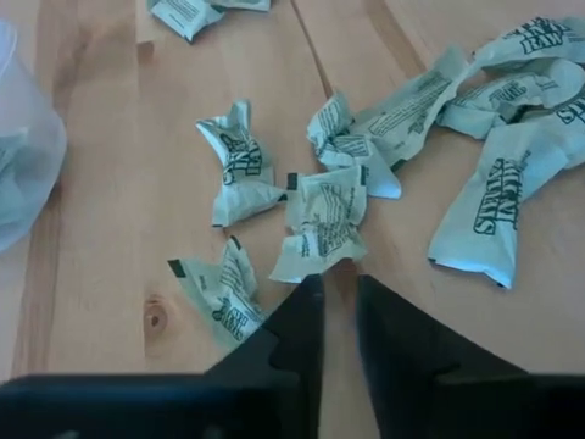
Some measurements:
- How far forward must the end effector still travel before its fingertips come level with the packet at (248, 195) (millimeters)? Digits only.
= 39
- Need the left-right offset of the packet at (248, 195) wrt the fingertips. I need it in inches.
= 1.2 left
